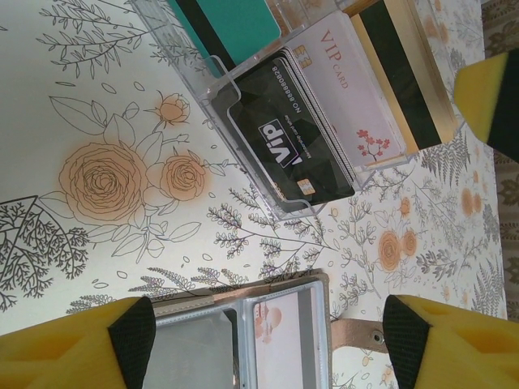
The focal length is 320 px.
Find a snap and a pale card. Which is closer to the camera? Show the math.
Snap: at (357, 332), depth ≈ 24.4 cm
Pale card: at (284, 340), depth ≈ 20.4 cm
Comparison: 20.4 < 24.4
Closer to the camera: pale card
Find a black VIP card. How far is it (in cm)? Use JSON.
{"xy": [284, 134], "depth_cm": 18.4}
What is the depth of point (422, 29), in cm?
16.2
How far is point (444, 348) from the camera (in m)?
0.062
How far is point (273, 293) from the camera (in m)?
0.201
